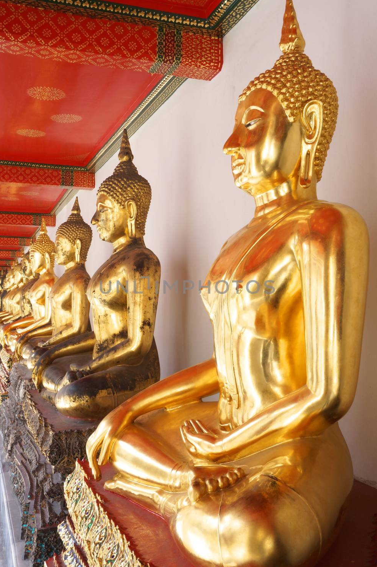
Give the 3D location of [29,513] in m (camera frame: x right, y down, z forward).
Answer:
(-0.74, 1.08, 2.38)

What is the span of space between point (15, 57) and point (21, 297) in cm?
370

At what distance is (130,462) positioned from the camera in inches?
55.7

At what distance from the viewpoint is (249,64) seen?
7.37 feet

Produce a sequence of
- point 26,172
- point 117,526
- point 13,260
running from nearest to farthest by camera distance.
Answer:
point 117,526, point 26,172, point 13,260

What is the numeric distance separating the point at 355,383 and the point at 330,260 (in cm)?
29

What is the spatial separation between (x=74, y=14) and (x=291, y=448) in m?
1.96

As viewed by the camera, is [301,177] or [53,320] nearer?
[301,177]

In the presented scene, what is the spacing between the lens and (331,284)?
116cm

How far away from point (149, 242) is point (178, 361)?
92 centimetres

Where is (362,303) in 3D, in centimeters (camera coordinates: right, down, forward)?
(40, 5, 117)

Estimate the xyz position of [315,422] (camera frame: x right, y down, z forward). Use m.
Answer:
(0.29, 0.31, 1.15)

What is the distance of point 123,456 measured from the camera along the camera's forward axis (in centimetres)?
144

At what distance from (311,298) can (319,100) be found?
576 millimetres

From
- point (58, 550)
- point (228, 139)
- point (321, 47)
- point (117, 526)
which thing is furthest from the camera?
point (58, 550)

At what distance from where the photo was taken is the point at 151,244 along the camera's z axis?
3.46 meters

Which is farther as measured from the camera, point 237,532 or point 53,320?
point 53,320

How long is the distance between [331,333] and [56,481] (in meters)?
1.65

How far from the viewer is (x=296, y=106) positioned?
1.40m

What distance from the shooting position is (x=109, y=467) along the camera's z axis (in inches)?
64.7

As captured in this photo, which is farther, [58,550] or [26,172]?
[26,172]

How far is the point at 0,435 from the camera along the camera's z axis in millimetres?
4296

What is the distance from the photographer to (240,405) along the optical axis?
1429 millimetres
